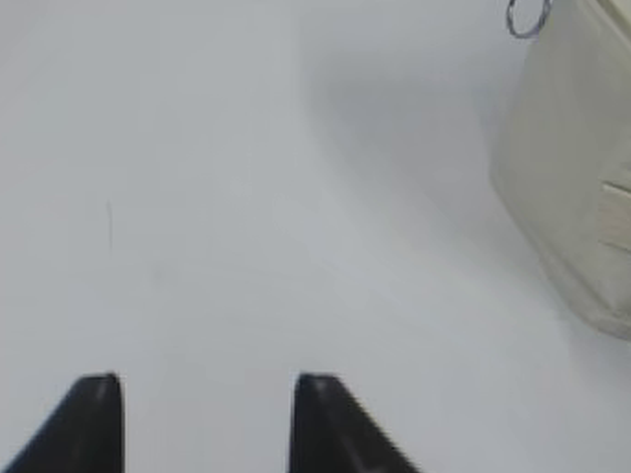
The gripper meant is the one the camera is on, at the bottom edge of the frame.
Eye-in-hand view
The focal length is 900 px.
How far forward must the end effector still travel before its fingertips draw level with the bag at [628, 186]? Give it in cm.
The bag at [628, 186]: 25.5 centimetres.

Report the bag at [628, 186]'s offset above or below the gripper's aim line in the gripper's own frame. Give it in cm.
Go 5.8 centimetres down.

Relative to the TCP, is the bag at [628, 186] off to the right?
Yep.

